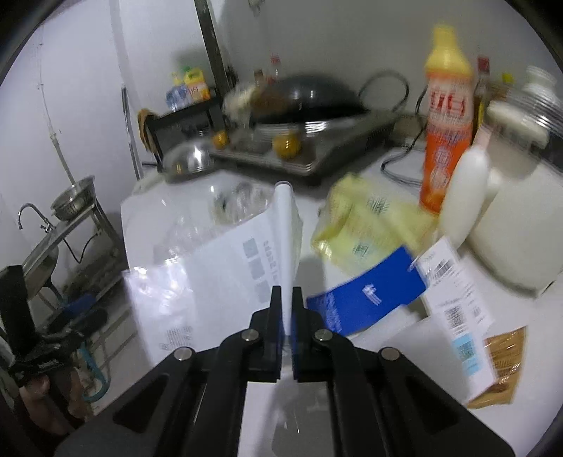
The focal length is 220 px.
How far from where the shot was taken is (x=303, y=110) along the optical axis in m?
0.37

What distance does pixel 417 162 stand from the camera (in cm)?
36.3

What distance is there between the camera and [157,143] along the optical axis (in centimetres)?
72.0

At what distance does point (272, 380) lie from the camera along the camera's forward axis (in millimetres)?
67

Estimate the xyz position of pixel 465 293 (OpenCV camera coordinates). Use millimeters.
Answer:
(145, 47, 125)

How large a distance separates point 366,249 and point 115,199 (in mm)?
1552

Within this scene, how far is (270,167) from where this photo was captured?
29.9 centimetres

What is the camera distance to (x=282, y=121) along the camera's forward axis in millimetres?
388

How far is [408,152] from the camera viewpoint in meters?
0.40

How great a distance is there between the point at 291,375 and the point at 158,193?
1.835 feet

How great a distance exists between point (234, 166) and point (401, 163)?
378mm

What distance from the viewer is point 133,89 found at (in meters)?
0.71

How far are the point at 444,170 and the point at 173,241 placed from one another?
0.38m

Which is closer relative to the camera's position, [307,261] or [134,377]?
[307,261]

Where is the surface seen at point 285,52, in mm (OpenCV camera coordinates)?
(2, -660, 570)

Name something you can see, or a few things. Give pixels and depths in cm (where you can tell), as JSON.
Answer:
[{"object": "white barcoded box", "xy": [457, 309]}, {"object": "white countertop", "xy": [380, 338], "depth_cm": 14.5}, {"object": "white printed paper sheet", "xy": [243, 260]}, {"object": "white pot", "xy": [521, 218]}, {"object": "blue card", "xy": [369, 292], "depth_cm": 15.6}, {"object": "orange bottle", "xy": [445, 134], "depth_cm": 14.1}]

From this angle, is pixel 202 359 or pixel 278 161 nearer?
pixel 202 359
